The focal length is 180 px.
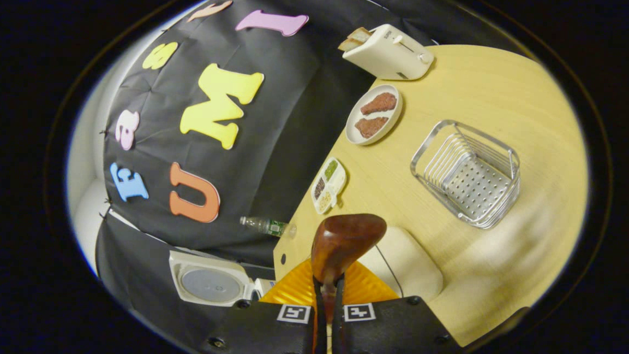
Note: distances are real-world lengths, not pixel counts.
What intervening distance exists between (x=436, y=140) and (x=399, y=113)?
0.419 feet

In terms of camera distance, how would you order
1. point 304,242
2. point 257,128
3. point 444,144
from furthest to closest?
point 257,128, point 304,242, point 444,144

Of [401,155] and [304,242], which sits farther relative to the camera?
[304,242]

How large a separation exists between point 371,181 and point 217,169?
2.074ft

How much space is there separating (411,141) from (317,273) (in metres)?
0.312

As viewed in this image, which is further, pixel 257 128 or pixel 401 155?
pixel 257 128

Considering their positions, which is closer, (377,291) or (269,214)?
(377,291)

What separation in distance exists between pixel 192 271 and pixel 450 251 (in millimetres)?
541

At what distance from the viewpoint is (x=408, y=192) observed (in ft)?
0.881

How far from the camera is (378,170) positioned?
14.25 inches

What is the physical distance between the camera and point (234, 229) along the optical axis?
79.5 cm

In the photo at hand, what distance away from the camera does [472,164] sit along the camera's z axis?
164 mm

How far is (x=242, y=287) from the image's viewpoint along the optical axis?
37.2 centimetres

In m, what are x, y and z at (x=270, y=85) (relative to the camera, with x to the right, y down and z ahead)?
(-0.173, -0.396, 0.572)

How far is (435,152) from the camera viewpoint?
0.239 metres

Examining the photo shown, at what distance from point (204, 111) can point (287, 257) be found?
780 mm

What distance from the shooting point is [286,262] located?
0.643 metres

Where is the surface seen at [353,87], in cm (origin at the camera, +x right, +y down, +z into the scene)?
(14.5, -40.3, 60.1)

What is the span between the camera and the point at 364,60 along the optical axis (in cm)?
34.1

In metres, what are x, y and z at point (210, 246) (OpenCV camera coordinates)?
(-0.602, 0.429, 0.798)

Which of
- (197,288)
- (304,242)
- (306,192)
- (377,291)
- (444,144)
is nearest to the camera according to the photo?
(377,291)

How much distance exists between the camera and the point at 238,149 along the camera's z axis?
26.10 inches

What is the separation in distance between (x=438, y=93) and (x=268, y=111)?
0.563m
